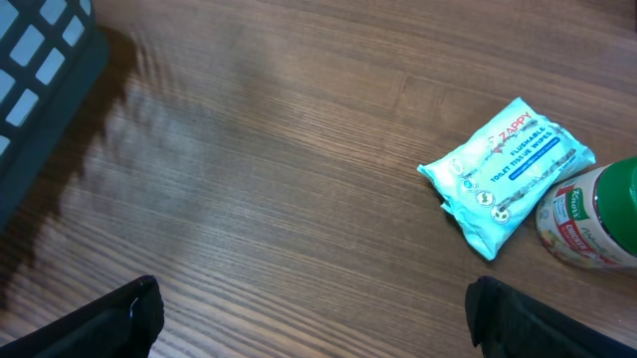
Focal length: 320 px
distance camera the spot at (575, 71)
approx. 30.7 cm
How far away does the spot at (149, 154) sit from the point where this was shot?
approx. 27.6 cm
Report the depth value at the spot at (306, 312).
approx. 23.9 cm
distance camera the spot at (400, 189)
approx. 26.9 cm
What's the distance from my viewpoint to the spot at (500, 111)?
approx. 27.0 cm
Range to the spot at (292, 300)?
approx. 24.2 cm
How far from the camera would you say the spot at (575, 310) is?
approx. 24.1 cm
